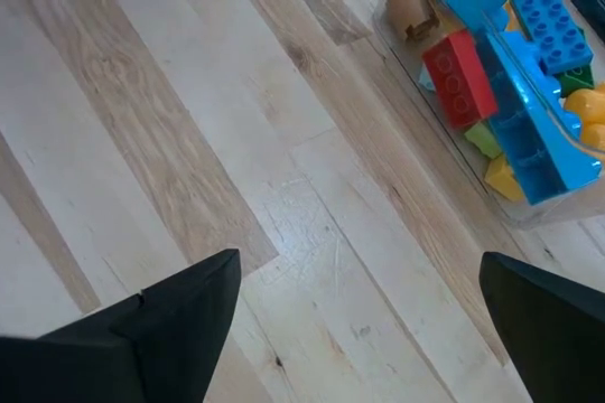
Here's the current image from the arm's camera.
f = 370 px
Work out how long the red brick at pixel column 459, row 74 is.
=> 2.5 inches.
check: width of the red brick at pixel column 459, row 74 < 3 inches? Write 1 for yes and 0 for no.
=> 1
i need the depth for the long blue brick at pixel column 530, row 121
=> 10.0 inches.
